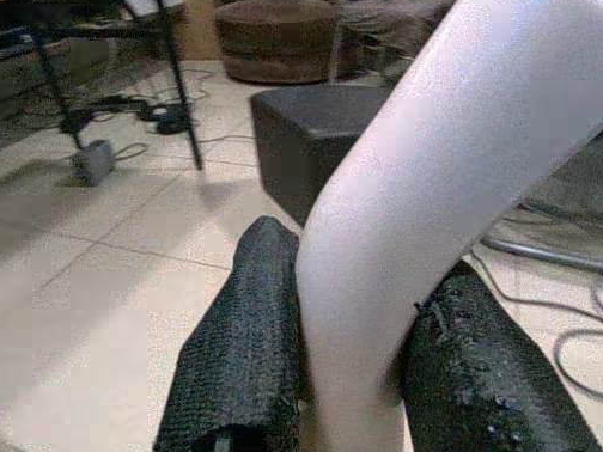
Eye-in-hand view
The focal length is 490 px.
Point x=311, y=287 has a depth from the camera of 7.4 cm.
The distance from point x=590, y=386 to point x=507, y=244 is 34.7 cm.
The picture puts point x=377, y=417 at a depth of 7.9 cm.
